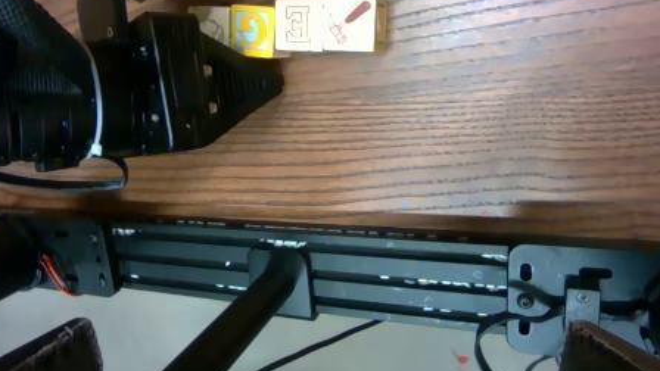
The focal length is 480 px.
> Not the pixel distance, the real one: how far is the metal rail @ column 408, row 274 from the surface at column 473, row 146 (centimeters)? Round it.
about 9 centimeters
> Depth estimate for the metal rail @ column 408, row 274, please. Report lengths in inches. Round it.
about 12 inches
